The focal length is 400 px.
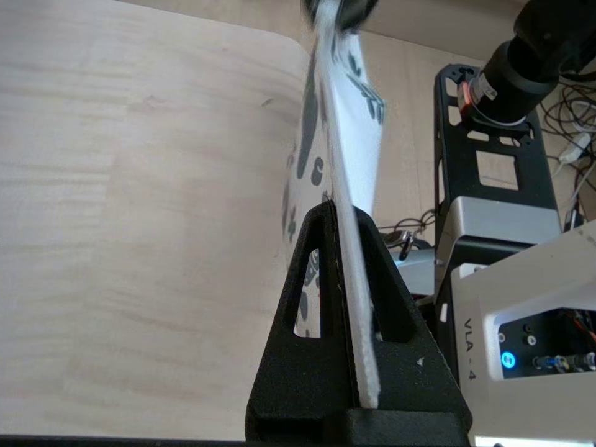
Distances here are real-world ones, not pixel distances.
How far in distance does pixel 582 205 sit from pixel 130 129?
153.9cm

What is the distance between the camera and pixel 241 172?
260 millimetres

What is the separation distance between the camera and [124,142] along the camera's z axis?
251 mm

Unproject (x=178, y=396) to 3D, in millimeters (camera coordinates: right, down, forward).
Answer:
(-61, 88, 202)

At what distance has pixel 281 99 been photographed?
29.0cm

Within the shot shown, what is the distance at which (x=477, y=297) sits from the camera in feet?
1.353

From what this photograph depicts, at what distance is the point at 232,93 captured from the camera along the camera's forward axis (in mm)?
283

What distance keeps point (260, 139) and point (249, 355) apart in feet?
0.458

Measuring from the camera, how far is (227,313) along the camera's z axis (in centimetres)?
22.4

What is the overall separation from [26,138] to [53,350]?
0.127 meters

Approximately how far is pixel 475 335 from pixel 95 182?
1.223ft

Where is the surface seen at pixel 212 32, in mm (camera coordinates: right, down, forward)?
(-64, -141, 300)

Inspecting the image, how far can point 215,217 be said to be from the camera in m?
0.245

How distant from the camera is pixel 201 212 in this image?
0.802ft

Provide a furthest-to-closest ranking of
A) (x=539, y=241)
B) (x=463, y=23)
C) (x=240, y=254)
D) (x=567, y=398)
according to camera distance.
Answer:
(x=463, y=23), (x=539, y=241), (x=567, y=398), (x=240, y=254)

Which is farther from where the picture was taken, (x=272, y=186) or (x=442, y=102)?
(x=442, y=102)

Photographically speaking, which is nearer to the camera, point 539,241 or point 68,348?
point 68,348

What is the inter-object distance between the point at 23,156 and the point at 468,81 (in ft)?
1.712

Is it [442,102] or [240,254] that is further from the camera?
[442,102]

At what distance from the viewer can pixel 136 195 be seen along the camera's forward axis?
0.240 metres

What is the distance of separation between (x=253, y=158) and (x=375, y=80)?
117.6cm

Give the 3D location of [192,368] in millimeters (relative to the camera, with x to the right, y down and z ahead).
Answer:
(-55, 76, 209)

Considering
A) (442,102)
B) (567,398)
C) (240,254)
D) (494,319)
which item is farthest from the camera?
(442,102)
